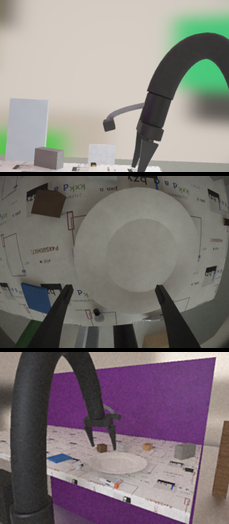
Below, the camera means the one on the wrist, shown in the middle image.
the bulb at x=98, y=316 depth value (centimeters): 19.9
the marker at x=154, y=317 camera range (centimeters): 21.9
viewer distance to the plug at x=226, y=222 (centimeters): 15.3
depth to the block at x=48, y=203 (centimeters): 11.1
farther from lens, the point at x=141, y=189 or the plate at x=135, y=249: plate at x=135, y=249
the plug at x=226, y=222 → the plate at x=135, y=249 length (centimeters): 27.3
